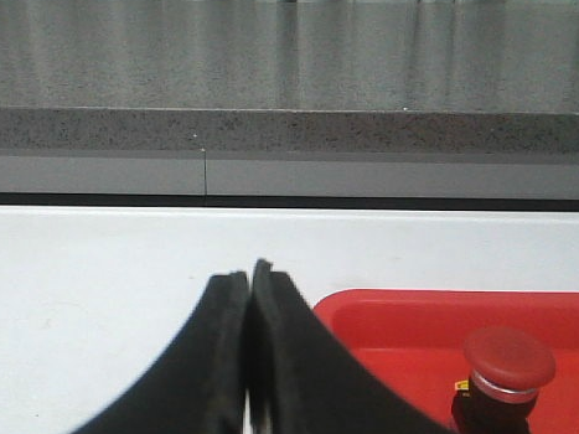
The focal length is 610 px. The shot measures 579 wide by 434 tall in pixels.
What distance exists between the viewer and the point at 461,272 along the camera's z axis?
490mm

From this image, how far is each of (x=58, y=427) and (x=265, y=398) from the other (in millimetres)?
280

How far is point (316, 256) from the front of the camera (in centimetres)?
50.3

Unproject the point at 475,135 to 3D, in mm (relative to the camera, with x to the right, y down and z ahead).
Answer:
(162, -71, 541)

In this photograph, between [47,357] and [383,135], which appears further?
[383,135]

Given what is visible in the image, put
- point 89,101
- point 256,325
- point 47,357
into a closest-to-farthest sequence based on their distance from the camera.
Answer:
point 256,325, point 47,357, point 89,101

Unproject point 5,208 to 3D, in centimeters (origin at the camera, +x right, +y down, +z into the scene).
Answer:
(-26.2, -0.7, 54.9)

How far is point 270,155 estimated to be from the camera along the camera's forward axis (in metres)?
0.554

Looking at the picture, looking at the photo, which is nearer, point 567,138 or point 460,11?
point 567,138

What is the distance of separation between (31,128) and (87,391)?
267mm

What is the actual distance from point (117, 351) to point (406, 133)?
0.999 feet

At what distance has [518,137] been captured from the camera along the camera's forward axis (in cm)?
54.3

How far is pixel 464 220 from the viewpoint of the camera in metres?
0.565

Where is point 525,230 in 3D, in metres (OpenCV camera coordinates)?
(0.204, 0.010, 0.551)

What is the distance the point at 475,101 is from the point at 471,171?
0.211 feet

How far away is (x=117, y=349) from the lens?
0.391 m

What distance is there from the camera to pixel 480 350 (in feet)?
0.933

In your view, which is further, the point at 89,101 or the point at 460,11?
the point at 460,11

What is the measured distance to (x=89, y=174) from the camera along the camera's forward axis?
0.556 metres

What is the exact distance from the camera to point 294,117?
528mm

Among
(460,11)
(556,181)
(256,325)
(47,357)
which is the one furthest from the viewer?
(460,11)

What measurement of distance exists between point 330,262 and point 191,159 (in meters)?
0.162
